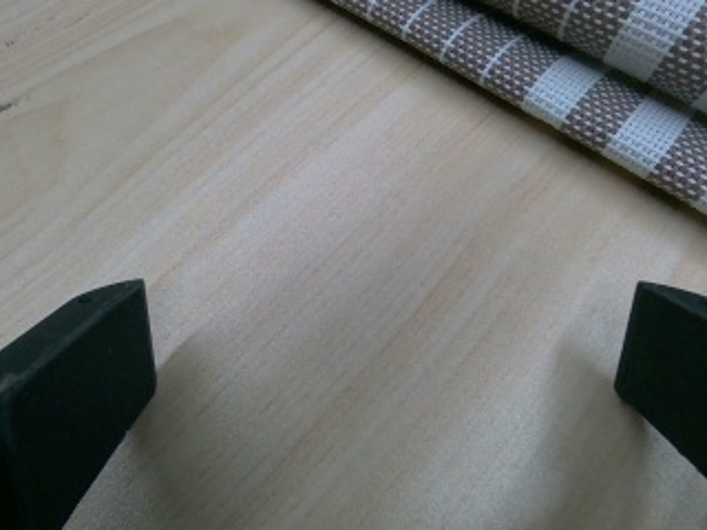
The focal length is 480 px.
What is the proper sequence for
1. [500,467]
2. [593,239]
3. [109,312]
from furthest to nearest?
1. [593,239]
2. [500,467]
3. [109,312]

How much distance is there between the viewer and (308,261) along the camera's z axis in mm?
111

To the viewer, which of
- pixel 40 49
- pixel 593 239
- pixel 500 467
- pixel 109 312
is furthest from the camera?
pixel 40 49

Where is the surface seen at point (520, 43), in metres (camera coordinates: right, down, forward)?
(0.043, -0.057, 0.124)

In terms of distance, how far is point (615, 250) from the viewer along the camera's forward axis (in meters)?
0.11

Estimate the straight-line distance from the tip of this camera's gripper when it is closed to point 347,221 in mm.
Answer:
20

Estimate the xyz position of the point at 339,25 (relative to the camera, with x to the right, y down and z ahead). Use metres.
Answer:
(-0.004, -0.073, 0.145)

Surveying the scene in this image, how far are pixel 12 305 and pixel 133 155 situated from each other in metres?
0.05

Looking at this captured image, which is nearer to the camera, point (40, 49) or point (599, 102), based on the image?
point (599, 102)

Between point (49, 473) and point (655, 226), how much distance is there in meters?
0.13

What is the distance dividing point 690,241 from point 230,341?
10.9 centimetres

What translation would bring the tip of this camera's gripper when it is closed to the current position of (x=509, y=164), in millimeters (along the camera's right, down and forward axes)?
(33, -33, 10)

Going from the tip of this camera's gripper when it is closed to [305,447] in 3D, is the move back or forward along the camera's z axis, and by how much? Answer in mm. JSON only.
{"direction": "back", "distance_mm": 20}

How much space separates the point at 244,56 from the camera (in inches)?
5.44

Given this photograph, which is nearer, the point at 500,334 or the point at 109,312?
the point at 109,312

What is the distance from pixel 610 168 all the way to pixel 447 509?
0.09 meters

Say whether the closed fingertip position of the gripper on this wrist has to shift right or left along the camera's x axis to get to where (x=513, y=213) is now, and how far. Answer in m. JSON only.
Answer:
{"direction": "right", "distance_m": 0.032}

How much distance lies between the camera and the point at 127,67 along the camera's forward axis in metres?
0.14

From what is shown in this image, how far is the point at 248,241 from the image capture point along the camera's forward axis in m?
0.11

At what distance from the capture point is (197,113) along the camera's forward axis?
129mm

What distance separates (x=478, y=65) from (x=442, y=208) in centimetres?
4.1

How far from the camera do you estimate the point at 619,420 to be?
0.319 feet

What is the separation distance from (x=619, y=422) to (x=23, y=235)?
13.8 centimetres

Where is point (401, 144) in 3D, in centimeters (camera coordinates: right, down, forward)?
(1.2, -3.1, 12.6)

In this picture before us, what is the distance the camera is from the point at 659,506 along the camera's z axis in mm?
90

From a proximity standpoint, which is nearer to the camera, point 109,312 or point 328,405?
point 109,312

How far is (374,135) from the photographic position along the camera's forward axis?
12.7 centimetres
